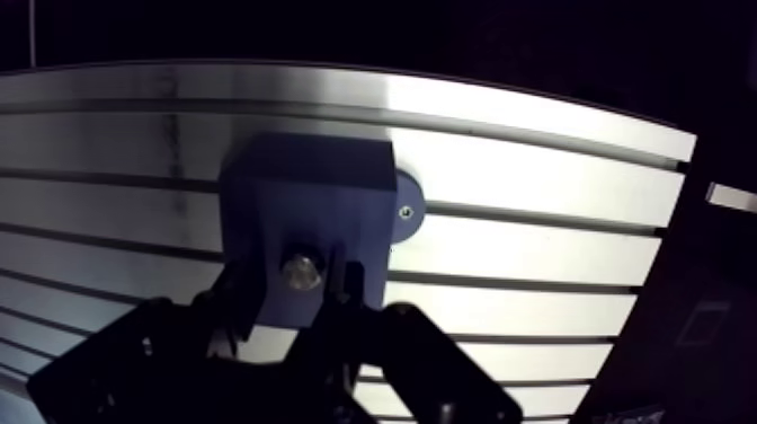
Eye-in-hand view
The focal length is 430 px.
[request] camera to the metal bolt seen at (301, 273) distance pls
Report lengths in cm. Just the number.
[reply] 17.7
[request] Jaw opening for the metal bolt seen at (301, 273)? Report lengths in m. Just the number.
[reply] 0.016
